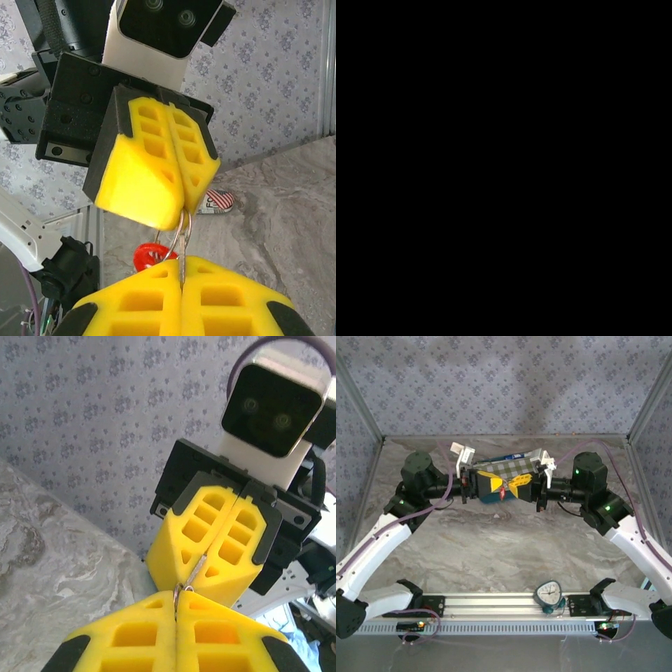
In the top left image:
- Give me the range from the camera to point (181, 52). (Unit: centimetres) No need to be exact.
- roughly 15 cm
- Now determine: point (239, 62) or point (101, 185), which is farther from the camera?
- point (239, 62)
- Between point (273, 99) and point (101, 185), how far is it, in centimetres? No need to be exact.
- roughly 76 cm
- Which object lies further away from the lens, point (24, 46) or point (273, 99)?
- point (273, 99)
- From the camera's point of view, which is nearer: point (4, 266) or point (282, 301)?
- point (282, 301)
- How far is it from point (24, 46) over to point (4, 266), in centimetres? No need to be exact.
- roughly 52 cm
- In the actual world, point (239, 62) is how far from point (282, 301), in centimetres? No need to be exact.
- roughly 72 cm
